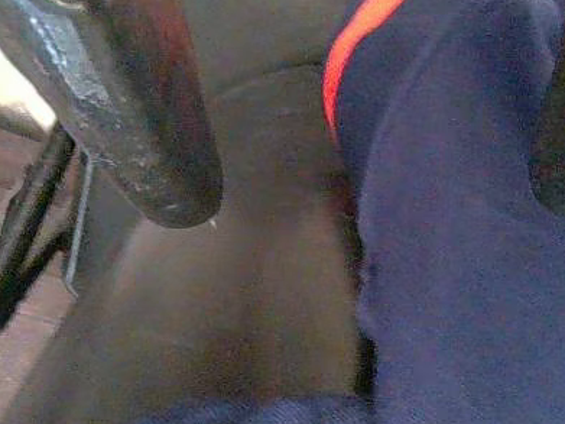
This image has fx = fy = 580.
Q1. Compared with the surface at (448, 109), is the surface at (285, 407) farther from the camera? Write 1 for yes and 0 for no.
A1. 0

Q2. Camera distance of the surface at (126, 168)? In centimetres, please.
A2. about 7.9cm

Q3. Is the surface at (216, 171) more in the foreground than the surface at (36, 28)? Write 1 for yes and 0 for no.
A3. 0

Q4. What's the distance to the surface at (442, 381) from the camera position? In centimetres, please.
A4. about 9.3cm

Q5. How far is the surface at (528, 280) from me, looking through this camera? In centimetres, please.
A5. about 10.1cm

